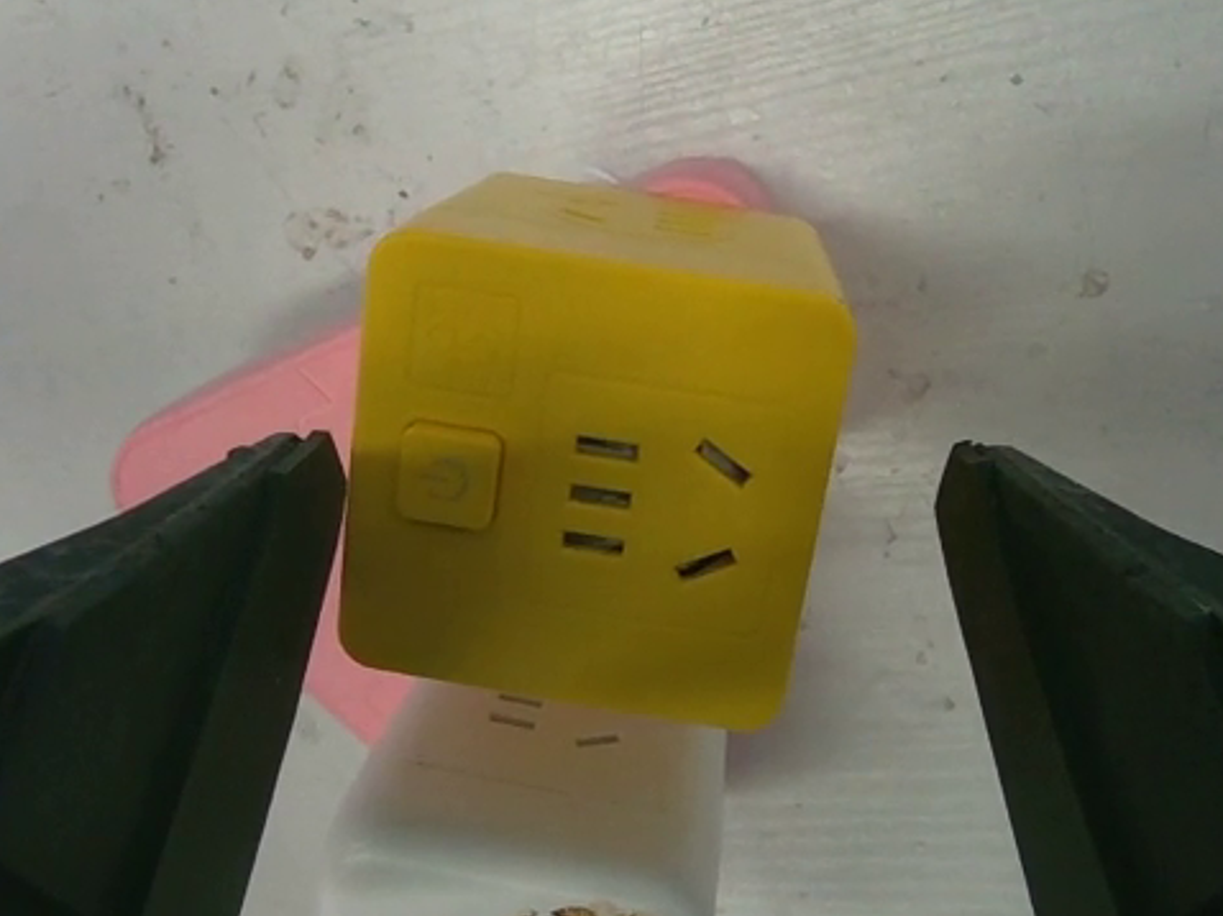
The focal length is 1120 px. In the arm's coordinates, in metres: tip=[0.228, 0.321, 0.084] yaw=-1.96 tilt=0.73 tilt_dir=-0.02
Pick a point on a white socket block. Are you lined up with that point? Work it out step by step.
White socket block: at (530, 812)
Where the gripper would land, going straight down: (636, 459)
Error right in the image ~ -0.015 m
Error up in the image ~ -0.054 m
Image right, in the arm's axes = (cos(yaw), sin(yaw)) = (cos(-1.96), sin(-1.96)) = (-0.379, -0.925)
Image up, in the arm's axes = (-sin(yaw), cos(yaw)) = (0.925, -0.379)
Move = error right * image right + error up * image up = -0.015 * (-0.379, -0.925) + (-0.054) * (0.925, -0.379) = (-0.044, 0.034) m
Goal = tip + move = (0.228, 0.321) + (-0.044, 0.034) = (0.184, 0.355) m
Distance to move = sqrt((-0.044)**2 + 0.034**2) = 0.056 m
Lined up (within 0.02 m)? 0.056 >= 0.02, so no
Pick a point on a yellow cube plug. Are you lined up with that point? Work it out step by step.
Yellow cube plug: at (607, 479)
Where the gripper would land, going straight down: (636, 459)
Error right in the image ~ 0.003 m
Error up in the image ~ 0.003 m
Image right, in the arm's axes = (cos(yaw), sin(yaw)) = (cos(-1.96), sin(-1.96)) = (-0.379, -0.925)
Image up, in the arm's axes = (-sin(yaw), cos(yaw)) = (0.925, -0.379)
Move = error right * image right + error up * image up = 0.003 * (-0.379, -0.925) + 0.003 * (0.925, -0.379) = (0.002, -0.004) m
Goal = tip + move = (0.228, 0.321) + (0.002, -0.004) = (0.230, 0.317) m
Distance to move = sqrt(0.002**2 + (-0.004)**2) = 0.004 m
Lined up (within 0.02 m)? 0.004 < 0.02, so yes
